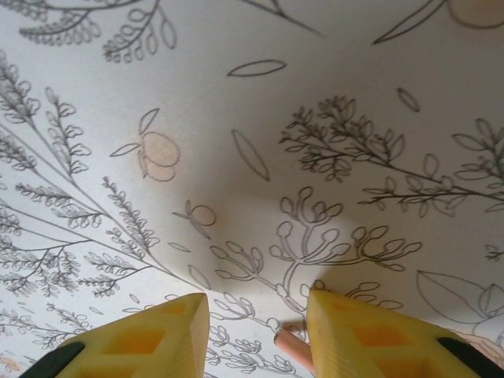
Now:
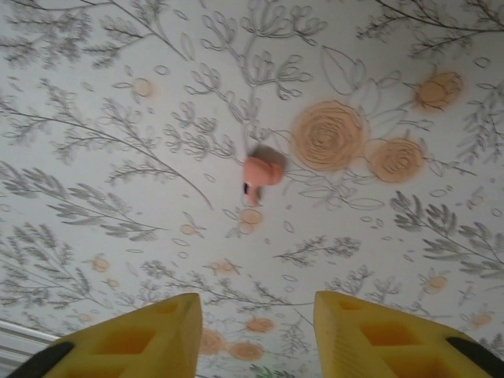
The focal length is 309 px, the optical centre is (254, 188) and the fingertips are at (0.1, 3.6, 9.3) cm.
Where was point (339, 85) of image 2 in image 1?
[457, 314]
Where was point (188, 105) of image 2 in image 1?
[219, 328]
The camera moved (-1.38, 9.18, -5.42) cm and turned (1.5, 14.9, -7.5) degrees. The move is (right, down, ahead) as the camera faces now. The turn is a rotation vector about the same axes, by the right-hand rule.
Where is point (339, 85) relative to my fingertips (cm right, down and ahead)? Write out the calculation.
Match in image 1: (457, 314)
Lens distortion: small
With the camera's turn undone = (457, 314) rotated by (-1.5, -14.9, 7.5) degrees = (343, 326)
Shift in y = 326 − 85 = 241 px
Pixels from centre = 326 − 188 = 138 px
Depth = (focal length × move down − pixels from centre × move ahead) / shift = (309 × 9.18 − 138 × (-5.42)) / 241 = (2836.62 − (-747.96)) / 241 = 3584.58 / 241 = 14.9 cm
Right of the camera = (x − centre x) × depth / focal length = (339 − 254) × 14.9 / 309 = 4.1 cm
Down from the camera = (y − centre y) × depth / focal length = (85 − 188) × 14.9 / 309 = -5.0 cm
Offset = (right, down, depth) − fingertips = (4.1, -5.0, 14.9) − (0.1, 3.6, 9.3) = (4.0, -8.6, 5.6) cm
Would closing now pinch that exact spot? no
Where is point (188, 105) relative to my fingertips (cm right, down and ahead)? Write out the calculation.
Match in image 1: (219, 328)
Lens distortion: small
With the camera's turn undone = (219, 328) rotated by (-1.5, -14.9, 7.5) degrees = (111, 337)
Shift in y = 337 − 105 = 232 px
Pixels from centre = 337 − 188 = 149 px
Depth = (focal length × move down − pixels from centre × move ahead) / shift = (309 × 9.18 − 149 × (-5.42)) / 232 = (2836.62 − (-807.58)) / 232 = 3644.2 / 232 = 15.7 cm
Right of the camera = (x − centre x) × depth / focal length = (188 − 254) × 15.7 / 309 = -3.4 cm
Down from the camera = (y − centre y) × depth / focal length = (105 − 188) × 15.7 / 309 = -4.2 cm
Offset = (right, down, depth) − fingertips = (-3.4, -4.2, 15.7) − (0.1, 3.6, 9.3) = (-3.5, -7.8, 6.4) cm
Would closing now pinch that exact spot? no
